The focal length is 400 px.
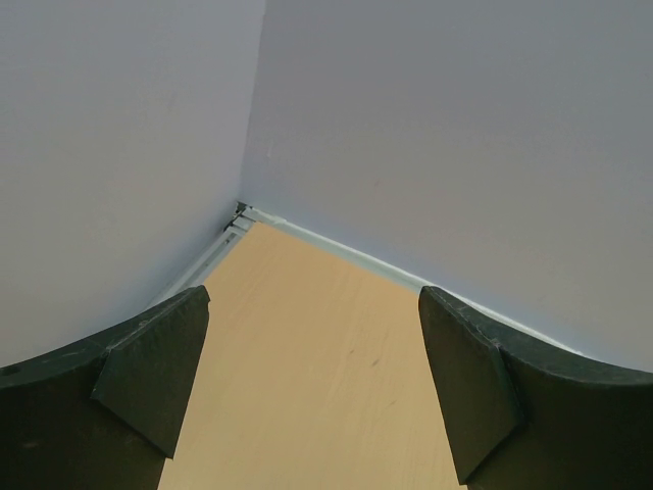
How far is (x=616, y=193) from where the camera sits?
1.571 feet

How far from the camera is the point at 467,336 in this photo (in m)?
0.10

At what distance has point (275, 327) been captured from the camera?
0.51 meters

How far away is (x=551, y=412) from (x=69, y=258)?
0.40 m

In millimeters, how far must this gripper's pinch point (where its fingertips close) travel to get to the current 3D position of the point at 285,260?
462

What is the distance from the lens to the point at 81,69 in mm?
281

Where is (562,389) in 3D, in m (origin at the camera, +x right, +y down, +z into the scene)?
(0.036, 0.021, 0.060)

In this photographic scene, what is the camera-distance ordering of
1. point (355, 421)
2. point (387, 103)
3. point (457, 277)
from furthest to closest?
point (457, 277), point (387, 103), point (355, 421)

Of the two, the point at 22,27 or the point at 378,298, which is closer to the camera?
the point at 22,27

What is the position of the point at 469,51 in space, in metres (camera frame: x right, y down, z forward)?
(0.157, -0.222, 0.442)

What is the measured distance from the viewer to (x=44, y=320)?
0.36m

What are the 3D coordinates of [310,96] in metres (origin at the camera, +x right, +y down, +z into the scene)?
(-0.025, -0.209, 0.539)

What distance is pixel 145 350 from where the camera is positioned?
10.0cm

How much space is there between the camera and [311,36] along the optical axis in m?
0.49

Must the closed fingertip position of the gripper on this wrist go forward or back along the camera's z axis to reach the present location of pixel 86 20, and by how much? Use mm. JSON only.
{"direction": "forward", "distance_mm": 119}

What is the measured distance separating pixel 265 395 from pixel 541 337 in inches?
18.19

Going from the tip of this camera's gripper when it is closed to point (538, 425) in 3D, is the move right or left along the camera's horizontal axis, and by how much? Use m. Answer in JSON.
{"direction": "right", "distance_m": 0.042}

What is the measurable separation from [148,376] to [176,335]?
0.02 meters

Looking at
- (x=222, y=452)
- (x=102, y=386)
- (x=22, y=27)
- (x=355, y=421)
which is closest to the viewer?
(x=102, y=386)

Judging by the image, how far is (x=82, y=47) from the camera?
0.27 m

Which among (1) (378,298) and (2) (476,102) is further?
(1) (378,298)

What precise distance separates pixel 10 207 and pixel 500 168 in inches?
19.92

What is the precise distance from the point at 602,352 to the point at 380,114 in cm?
51.3

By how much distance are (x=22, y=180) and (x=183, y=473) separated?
28.1cm

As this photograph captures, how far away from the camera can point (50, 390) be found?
66mm

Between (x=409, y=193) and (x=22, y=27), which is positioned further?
(x=409, y=193)

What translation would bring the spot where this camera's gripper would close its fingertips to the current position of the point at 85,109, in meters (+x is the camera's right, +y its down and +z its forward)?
(-0.179, -0.123, 0.150)
